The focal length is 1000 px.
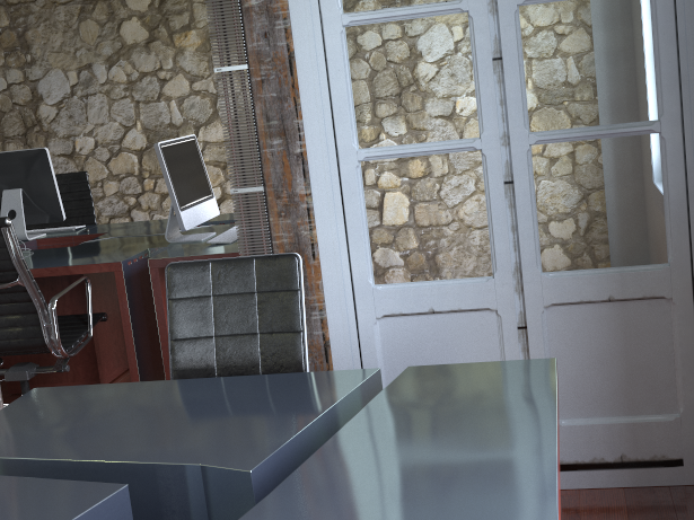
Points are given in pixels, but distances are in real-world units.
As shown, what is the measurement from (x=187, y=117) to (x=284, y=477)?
454 cm

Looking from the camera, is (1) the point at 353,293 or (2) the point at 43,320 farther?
(2) the point at 43,320

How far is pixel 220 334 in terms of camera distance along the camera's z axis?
304 cm

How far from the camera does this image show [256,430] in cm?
228

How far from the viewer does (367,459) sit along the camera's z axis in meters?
2.02

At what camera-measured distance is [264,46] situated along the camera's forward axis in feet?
10.5

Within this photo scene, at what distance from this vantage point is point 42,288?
5065 mm

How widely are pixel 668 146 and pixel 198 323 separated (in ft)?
5.03

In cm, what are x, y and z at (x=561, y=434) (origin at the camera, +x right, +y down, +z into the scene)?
(70, 57, 326)

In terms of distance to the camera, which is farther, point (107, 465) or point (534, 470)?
point (107, 465)

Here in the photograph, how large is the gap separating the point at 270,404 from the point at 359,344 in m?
0.93

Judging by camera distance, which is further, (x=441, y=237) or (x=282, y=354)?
(x=441, y=237)

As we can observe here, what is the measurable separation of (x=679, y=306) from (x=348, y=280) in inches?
41.8

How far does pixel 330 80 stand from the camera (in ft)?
10.4

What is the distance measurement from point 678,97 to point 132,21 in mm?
4231

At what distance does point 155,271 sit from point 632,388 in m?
2.14

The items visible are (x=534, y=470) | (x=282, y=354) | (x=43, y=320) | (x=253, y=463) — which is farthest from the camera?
(x=43, y=320)

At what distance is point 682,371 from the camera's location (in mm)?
3140

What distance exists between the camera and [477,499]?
5.84 feet

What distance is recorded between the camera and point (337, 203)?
3257 millimetres

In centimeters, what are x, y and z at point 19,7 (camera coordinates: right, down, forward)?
(-211, -163, 648)

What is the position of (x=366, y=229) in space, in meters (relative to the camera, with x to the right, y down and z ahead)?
(0.06, -0.10, 3.27)

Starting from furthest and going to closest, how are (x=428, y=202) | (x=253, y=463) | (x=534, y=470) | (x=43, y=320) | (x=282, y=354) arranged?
(x=43, y=320), (x=428, y=202), (x=282, y=354), (x=253, y=463), (x=534, y=470)
